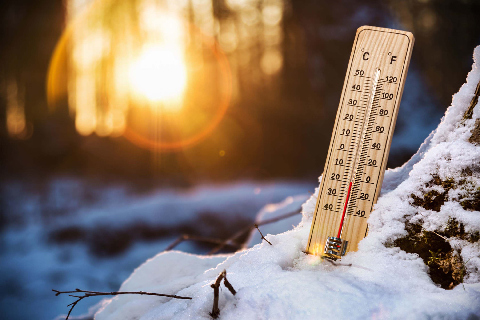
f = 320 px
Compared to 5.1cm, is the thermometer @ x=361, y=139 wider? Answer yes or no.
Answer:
no
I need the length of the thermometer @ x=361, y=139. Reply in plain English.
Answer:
The longest visible dimension of the thermometer @ x=361, y=139 is 16cm.
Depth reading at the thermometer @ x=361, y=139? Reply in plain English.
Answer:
The camera sees the thermometer @ x=361, y=139 at a depth of 22cm.
